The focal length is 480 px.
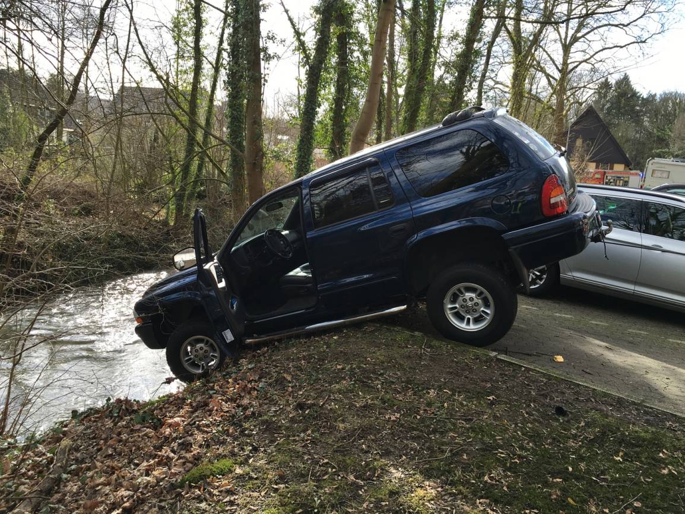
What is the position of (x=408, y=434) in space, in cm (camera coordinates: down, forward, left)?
(128, 343, -48)

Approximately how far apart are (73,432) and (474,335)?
403 cm

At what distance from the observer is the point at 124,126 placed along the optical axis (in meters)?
13.1

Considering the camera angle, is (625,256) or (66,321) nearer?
(625,256)

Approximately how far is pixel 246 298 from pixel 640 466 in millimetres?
4068

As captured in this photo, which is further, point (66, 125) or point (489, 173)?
point (66, 125)

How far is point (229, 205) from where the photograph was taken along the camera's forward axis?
16594 mm

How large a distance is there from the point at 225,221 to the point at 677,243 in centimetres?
1299

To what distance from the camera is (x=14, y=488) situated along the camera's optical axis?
354 centimetres

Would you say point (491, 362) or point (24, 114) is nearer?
point (491, 362)

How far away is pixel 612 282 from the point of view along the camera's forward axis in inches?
269

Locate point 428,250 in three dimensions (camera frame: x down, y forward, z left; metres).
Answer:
(-0.07, 4.86, -0.88)

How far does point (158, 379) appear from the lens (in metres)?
6.85

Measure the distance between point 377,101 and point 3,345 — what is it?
30.2 feet

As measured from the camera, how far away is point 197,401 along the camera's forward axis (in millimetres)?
4504

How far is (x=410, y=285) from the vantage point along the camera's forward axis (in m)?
4.89

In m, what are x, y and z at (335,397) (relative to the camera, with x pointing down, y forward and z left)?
(1.17, 3.97, 0.06)

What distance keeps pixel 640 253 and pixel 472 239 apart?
3.39 metres

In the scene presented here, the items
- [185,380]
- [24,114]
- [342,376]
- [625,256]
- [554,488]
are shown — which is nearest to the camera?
[554,488]

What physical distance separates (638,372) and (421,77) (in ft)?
46.1

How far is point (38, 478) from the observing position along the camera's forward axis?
376 centimetres

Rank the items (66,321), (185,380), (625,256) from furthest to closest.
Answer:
(66,321), (625,256), (185,380)

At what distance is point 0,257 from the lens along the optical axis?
892 cm
